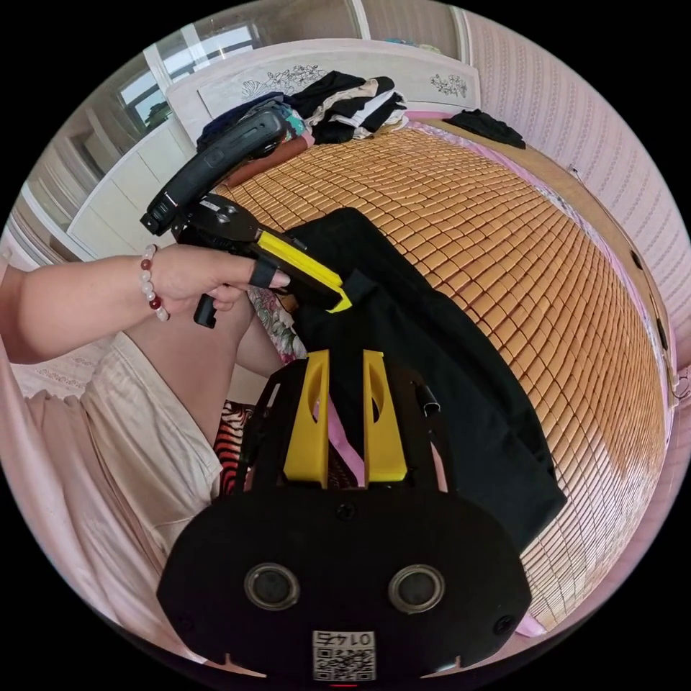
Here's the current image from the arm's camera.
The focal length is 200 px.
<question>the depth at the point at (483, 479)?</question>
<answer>7.0 in</answer>
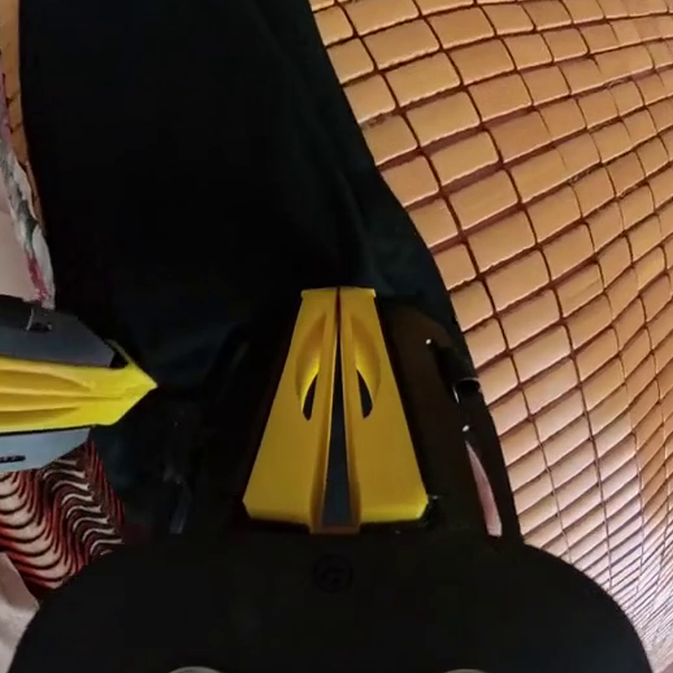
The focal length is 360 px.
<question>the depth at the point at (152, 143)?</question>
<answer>5.5 in</answer>
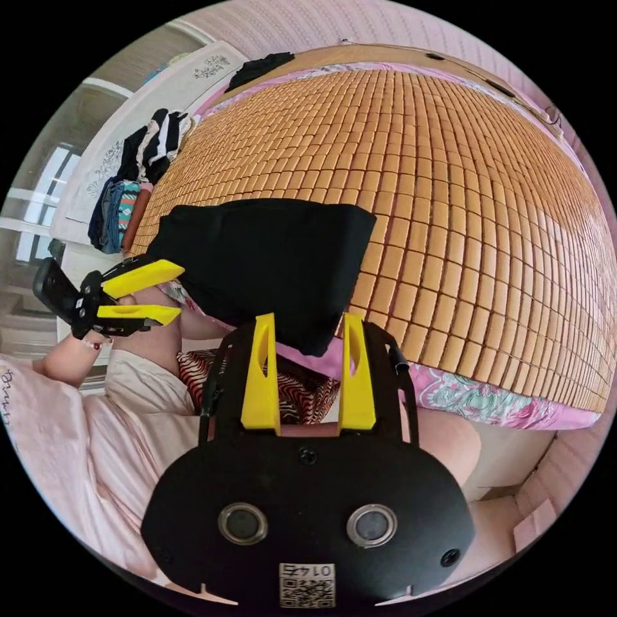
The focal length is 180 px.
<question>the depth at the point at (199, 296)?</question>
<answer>11.1 in</answer>
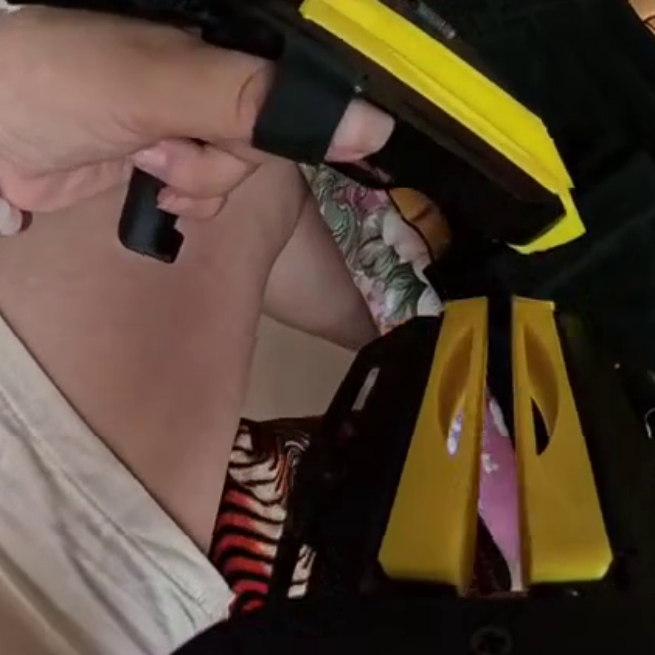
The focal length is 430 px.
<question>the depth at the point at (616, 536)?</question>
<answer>2.0 in</answer>
